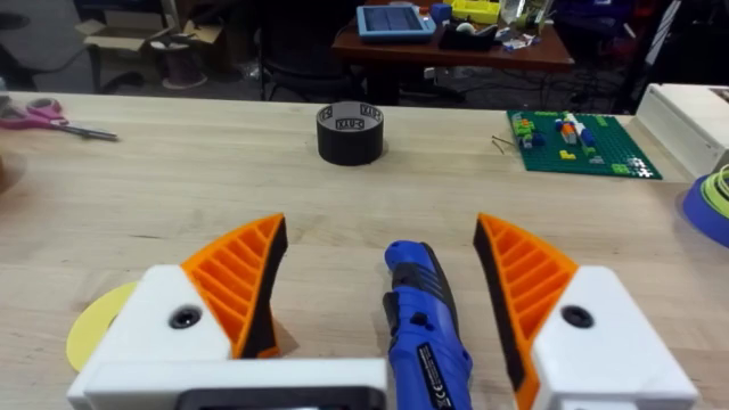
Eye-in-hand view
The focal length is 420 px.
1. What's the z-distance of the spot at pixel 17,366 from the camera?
Around 0.303 m
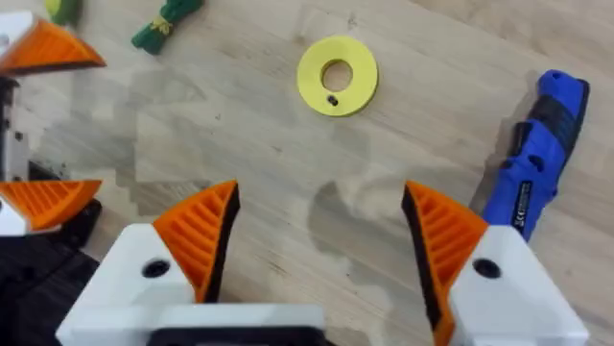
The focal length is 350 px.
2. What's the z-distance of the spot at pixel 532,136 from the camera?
Around 0.334 m
